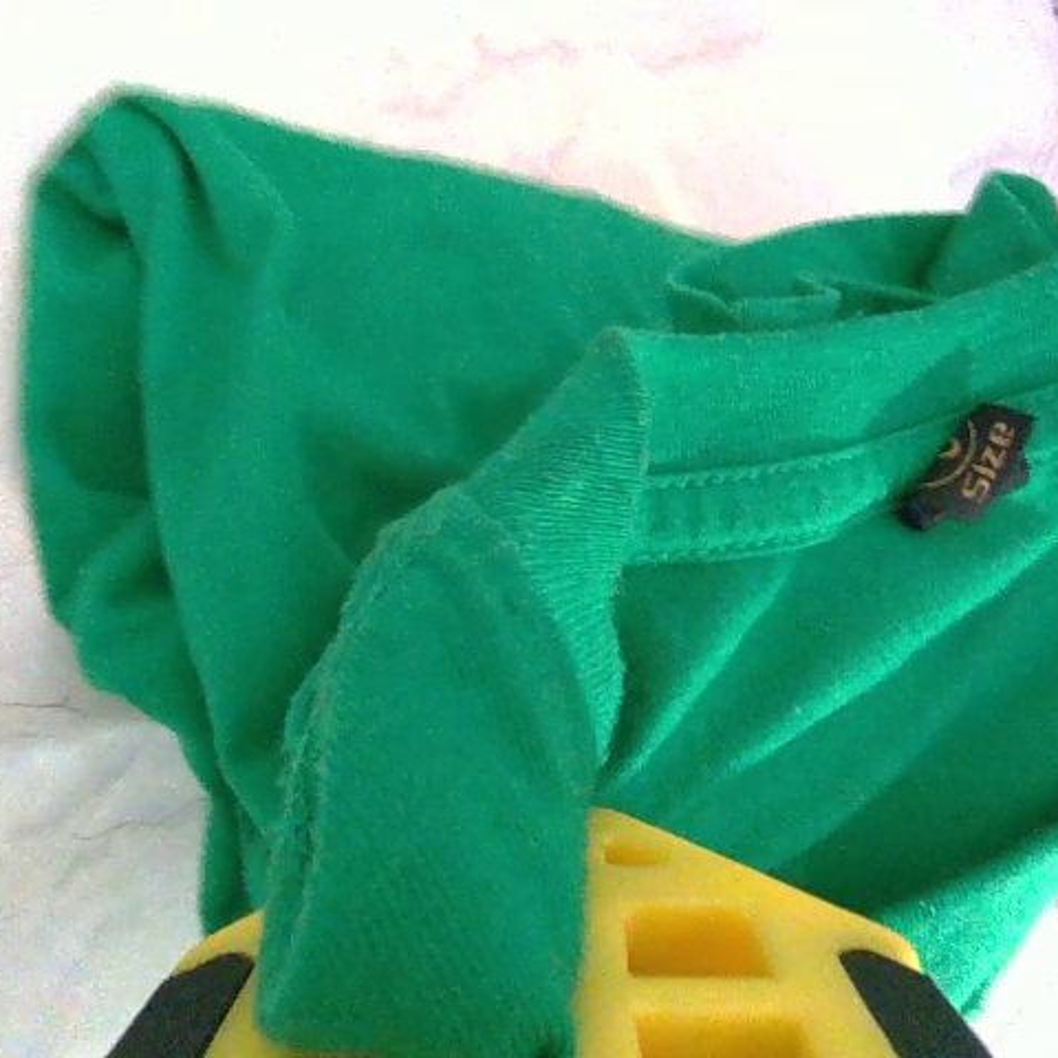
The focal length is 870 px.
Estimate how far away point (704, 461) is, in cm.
9.0
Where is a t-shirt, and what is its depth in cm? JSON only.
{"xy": [468, 497], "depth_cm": 7.3}
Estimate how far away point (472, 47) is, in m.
0.23
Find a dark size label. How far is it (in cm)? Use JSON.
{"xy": [981, 463], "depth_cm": 10.7}
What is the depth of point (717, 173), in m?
0.28
